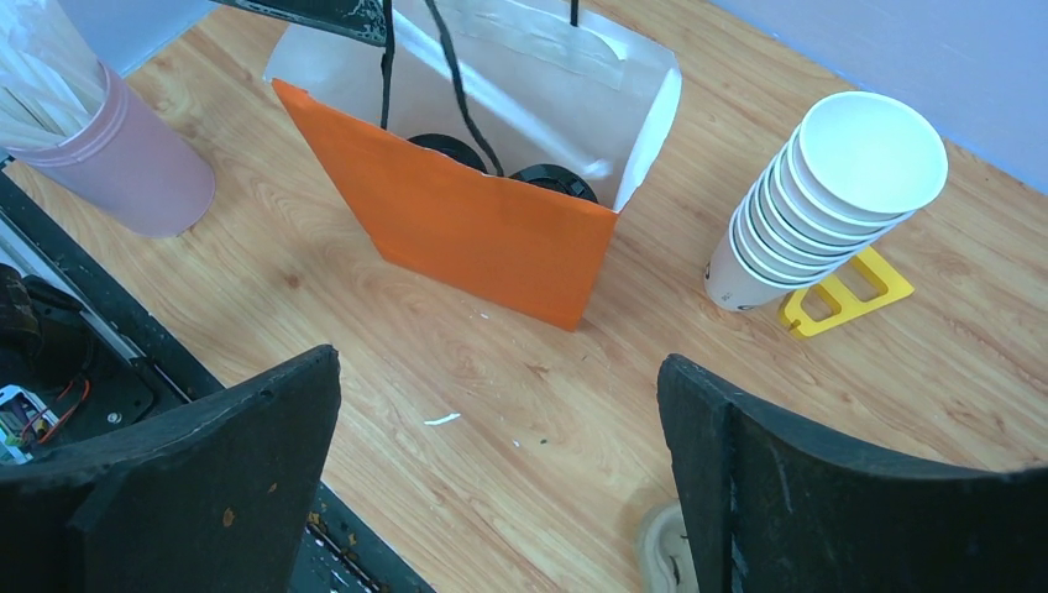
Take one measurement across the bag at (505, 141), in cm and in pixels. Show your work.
Physical span: about 22.1 cm
Endpoints: (282, 37), (628, 199)
Span in pixels = sqrt((628 - 282)^2 + (199 - 37)^2) = 382 px
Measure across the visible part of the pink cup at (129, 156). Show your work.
Physical span: about 9.8 cm
Endpoints: (86, 201), (164, 122)
Span in pixels = sqrt((164 - 86)^2 + (201 - 122)^2) = 111 px
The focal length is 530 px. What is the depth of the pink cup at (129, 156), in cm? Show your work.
Distance = focal length * physical span / span in pixels = 530 * 9.8 / 111 = 46.8 cm
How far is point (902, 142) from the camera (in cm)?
32.9
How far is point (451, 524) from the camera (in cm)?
46.4
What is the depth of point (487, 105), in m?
0.426
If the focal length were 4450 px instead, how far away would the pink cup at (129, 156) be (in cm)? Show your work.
Distance = focal length * physical span / span in pixels = 4450 * 9.8 / 111 = 392.9 cm
